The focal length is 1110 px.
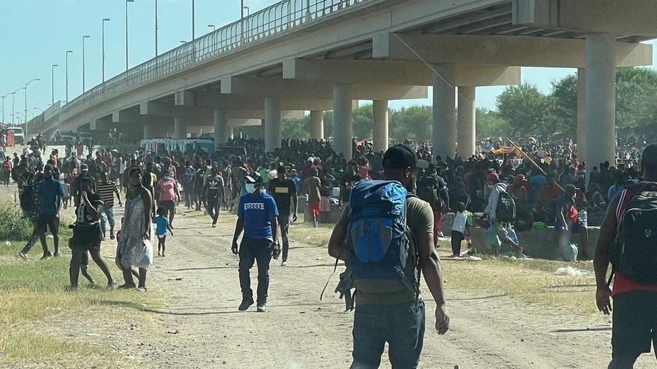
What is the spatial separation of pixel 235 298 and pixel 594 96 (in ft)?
68.7

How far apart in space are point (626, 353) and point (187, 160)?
31089 mm

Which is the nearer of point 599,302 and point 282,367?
point 599,302

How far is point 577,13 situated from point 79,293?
2057 centimetres

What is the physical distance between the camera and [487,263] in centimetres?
1828

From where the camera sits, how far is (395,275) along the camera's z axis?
5590 mm

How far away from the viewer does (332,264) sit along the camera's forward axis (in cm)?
1881

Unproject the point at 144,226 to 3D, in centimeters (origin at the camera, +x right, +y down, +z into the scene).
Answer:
(-219, 50, 1315)

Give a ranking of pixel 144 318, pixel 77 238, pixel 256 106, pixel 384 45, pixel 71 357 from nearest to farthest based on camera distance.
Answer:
pixel 71 357, pixel 144 318, pixel 77 238, pixel 384 45, pixel 256 106

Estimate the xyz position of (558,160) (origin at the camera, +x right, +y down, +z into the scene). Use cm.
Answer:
(803, -82, 3866)

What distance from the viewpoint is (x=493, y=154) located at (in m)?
50.3

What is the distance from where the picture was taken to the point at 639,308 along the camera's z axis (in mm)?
5809

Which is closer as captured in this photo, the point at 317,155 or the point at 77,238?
the point at 77,238

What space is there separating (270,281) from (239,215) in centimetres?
333

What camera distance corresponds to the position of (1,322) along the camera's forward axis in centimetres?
1069

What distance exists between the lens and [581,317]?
38.1 feet

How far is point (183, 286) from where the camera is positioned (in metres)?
15.3

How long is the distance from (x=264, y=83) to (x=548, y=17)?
31.7m

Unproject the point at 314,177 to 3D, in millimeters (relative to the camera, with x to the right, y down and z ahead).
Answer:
(-343, -176, 26250)

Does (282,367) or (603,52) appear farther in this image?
(603,52)

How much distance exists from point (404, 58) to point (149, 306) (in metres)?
27.0

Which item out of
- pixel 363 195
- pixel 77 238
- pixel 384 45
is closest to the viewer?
pixel 363 195

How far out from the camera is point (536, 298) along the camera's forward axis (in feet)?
43.2
